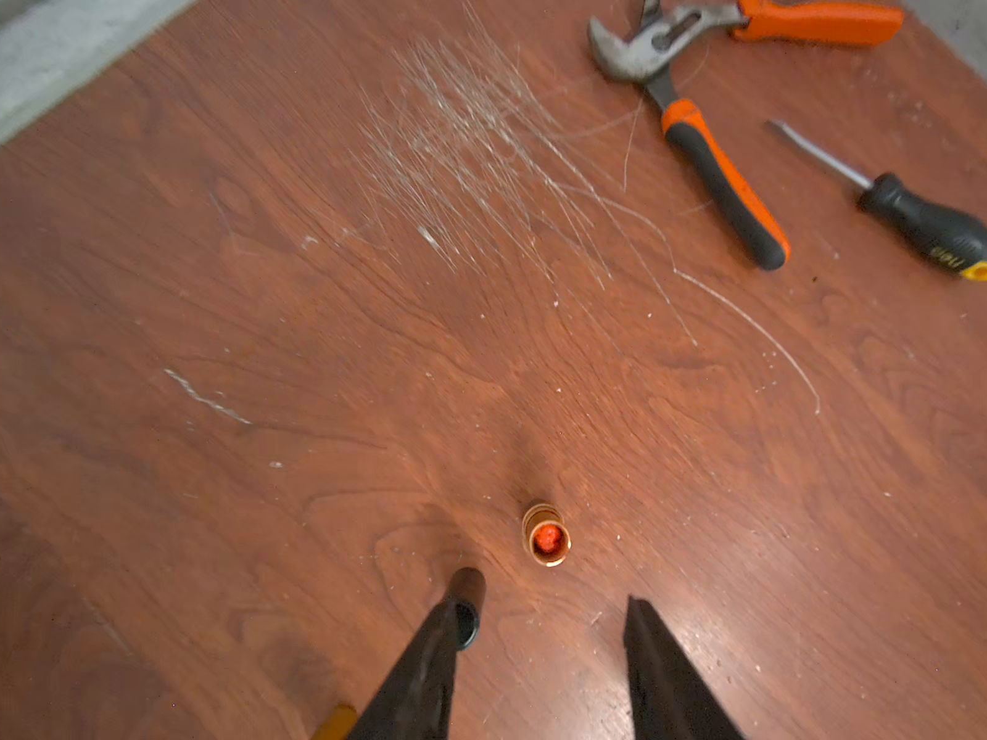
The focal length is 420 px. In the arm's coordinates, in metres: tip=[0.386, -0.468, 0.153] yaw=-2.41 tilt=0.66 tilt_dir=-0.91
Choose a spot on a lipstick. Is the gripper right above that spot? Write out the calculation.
Lipstick: pixel (546, 537)
Where the gripper would land: (534, 544)
Gap right in the image ≈ 0.006 m
Gap up in the image ≈ 0.002 m
Image right, in the arm's axes = (cos(yaw), sin(yaw)) = (cos(-2.41), sin(-2.41)) = (-0.744, -0.668)
Image up, in the arm's axes = (-sin(yaw), cos(yaw)) = (0.668, -0.744)
Move = gap right · image right + gap up · image up = 0.006 · (-0.744, -0.668) + 0.002 · (0.668, -0.744) = (-0.003, -0.005) m
New position = tip + move = (0.386, -0.468) + (-0.003, -0.005) = (0.383, -0.473) m
Distance to move = √((-0.003)² + (-0.005)²) = 0.006 m
Lined up (within 0.02 m)? 0.006 < 0.02, so yes
